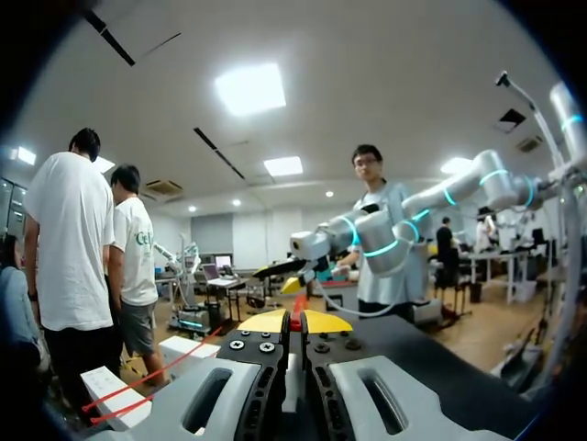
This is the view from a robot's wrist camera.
how far behind pixel (267,149), depth-wise, is pixel (168,217)?
a: 3.52 meters
b: 1.93 meters
c: 6.42 meters
d: 1.06 meters

b

Let me know the depth of pixel (206,280).
a: 0.55 meters
b: 0.28 meters
c: 1.11 meters
d: 2.22 meters

d

Estimate the distance between the camera and pixel (242,266).
a: 26.66 meters
b: 15.03 meters
c: 8.48 meters
d: 4.78 meters

d

farther from camera: pixel (171,272) or pixel (316,209)?
a: pixel (316,209)
b: pixel (171,272)

a

what depth is pixel (209,227) at
a: 2.91 meters
b: 5.01 meters
c: 8.62 meters
d: 14.85 meters

b

Q: distance between pixel (242,266) and pixel (171,272)?
a: 1.15 meters
b: 0.62 meters
c: 2.11 meters

c

what is distance between pixel (316,209) and pixel (206,280)
a: 3.20 meters
b: 1.91 meters

a

